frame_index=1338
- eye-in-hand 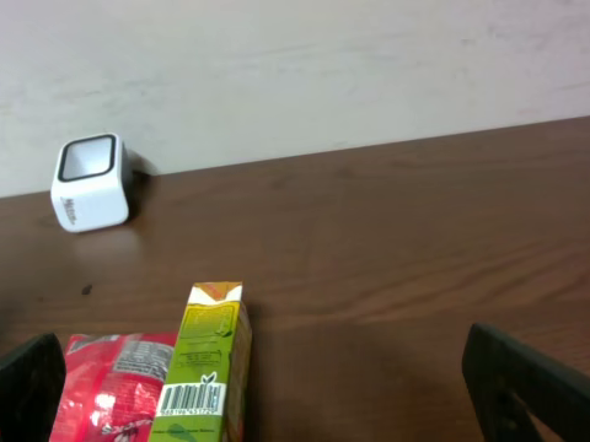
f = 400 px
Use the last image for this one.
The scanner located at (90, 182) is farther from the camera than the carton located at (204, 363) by 23 cm.
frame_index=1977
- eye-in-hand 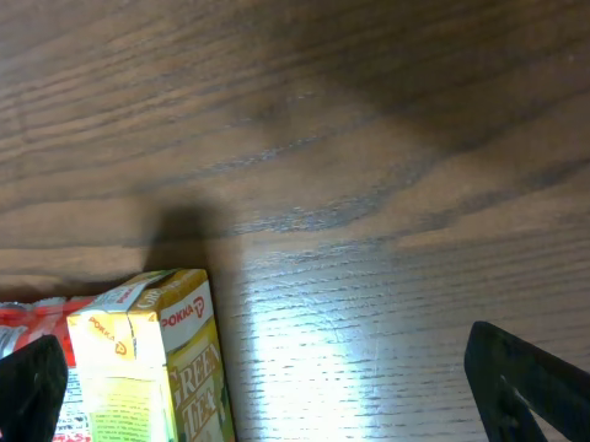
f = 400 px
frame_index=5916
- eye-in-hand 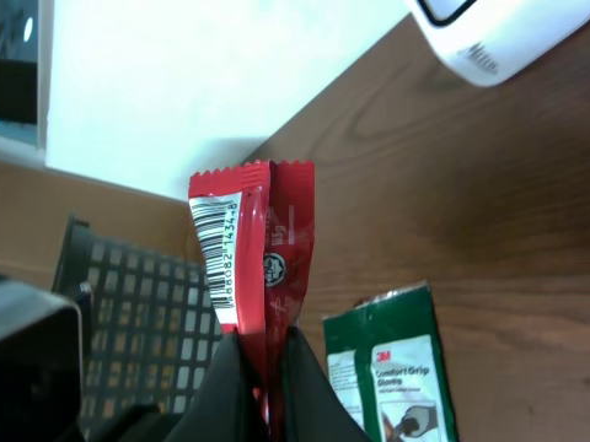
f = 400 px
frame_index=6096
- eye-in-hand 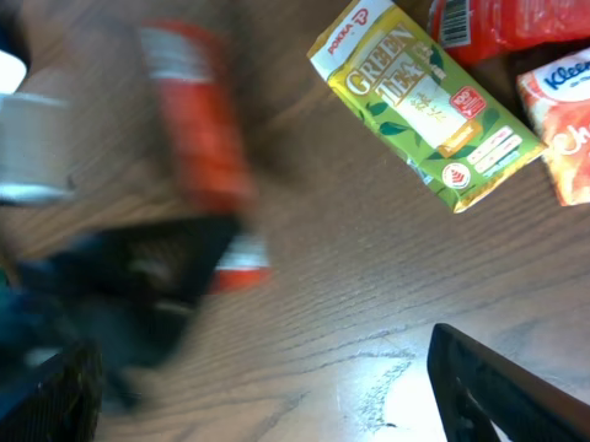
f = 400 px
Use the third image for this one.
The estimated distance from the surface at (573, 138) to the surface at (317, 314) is 29 cm.
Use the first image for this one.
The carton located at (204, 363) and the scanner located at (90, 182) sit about 33 cm from each other.
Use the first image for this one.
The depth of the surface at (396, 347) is 30 cm.
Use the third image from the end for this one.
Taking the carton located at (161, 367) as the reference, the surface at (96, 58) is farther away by 4 cm.
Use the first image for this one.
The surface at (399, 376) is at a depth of 28 cm.
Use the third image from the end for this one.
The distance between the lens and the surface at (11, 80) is 19 cm.
